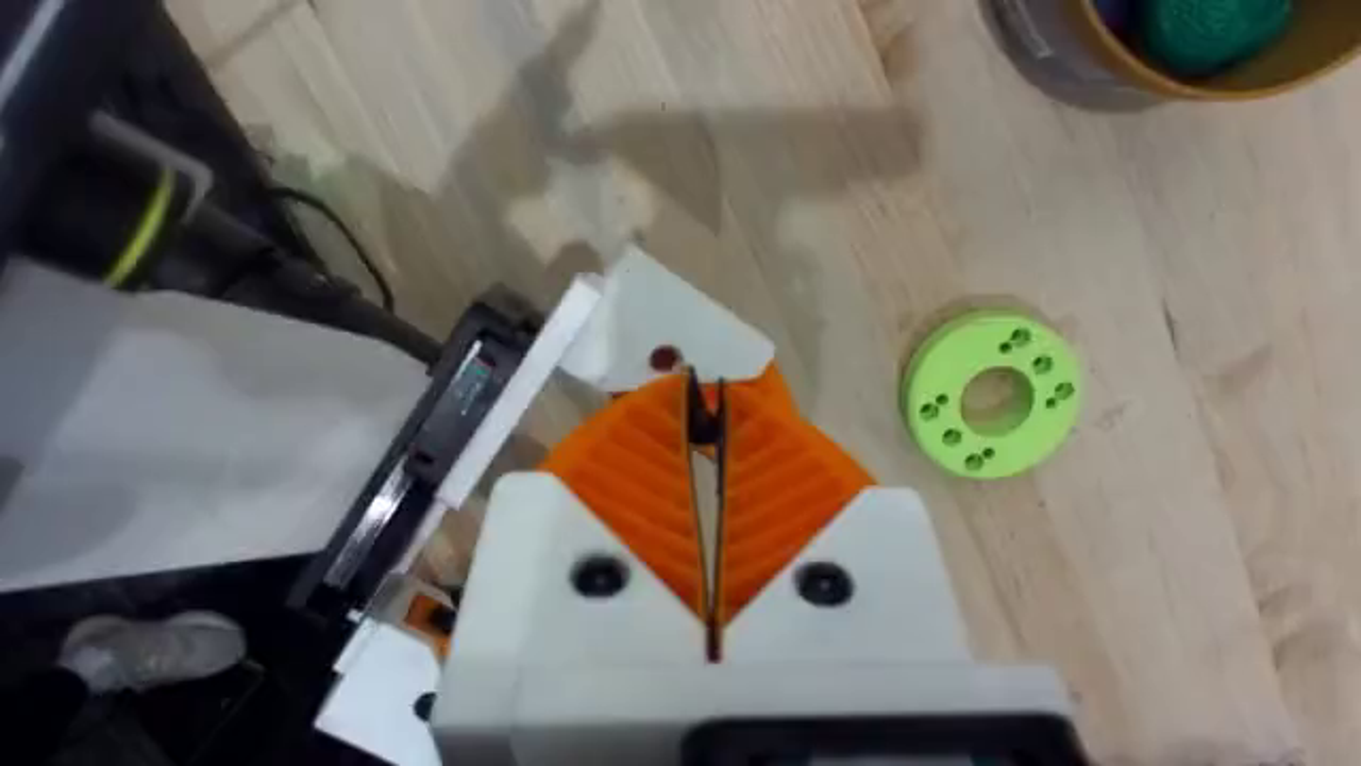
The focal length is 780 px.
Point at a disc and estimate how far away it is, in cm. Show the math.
Location: (989, 394)
Edges: (930, 454), (1053, 330)
Apparent size = sqrt((1053 - 930)**2 + (454 - 330)**2) = 175 px
Actual size ~ 8.5 cm
Depth = focal length * actual size / apparent size = 780 * 8.5 / 175 = 37.9 cm
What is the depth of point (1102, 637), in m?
0.457
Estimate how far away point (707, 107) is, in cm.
37.0
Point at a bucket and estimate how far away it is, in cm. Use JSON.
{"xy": [1160, 50], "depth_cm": 31.6}
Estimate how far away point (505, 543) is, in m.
0.123
